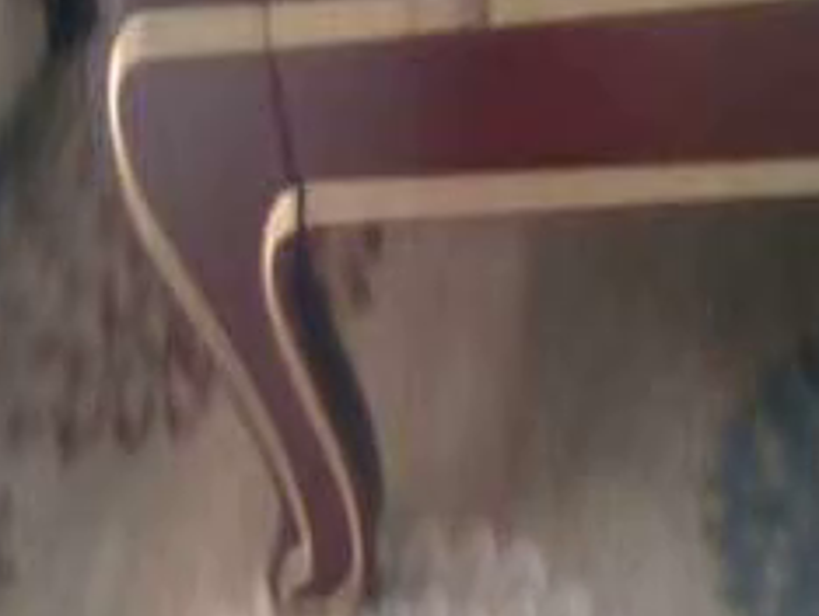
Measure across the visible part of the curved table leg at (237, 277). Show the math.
True size ≈ 35.7 cm
Endpoints: (174, 62), (331, 596)
Size in the image = √((331 - 174)² + (596 - 62)²) = 557 px
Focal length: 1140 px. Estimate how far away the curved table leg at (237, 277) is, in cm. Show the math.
Distance = focal length · true size / size in the image = 1140 · 35.7 / 557 = 73.1 cm
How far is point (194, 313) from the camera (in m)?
0.74
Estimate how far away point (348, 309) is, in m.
1.11
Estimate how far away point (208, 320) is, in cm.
74.6
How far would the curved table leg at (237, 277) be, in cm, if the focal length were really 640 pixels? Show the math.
Distance = focal length · true size / size in the image = 640 · 35.7 / 557 = 41.0 cm
